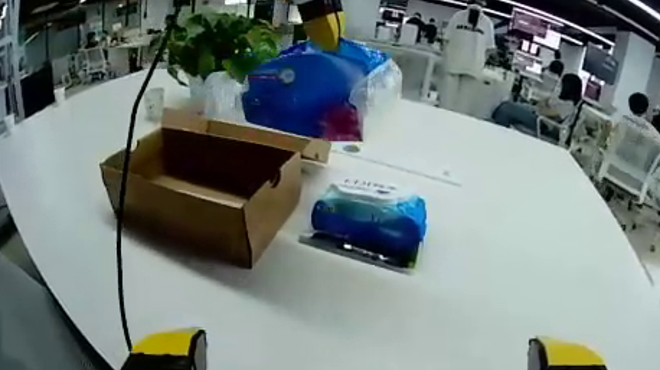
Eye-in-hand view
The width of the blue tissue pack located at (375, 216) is nine centimetres.
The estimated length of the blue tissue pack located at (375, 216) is fourteen centimetres.
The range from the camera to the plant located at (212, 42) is sixty-two centimetres.
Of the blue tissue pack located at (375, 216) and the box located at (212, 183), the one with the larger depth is the box.
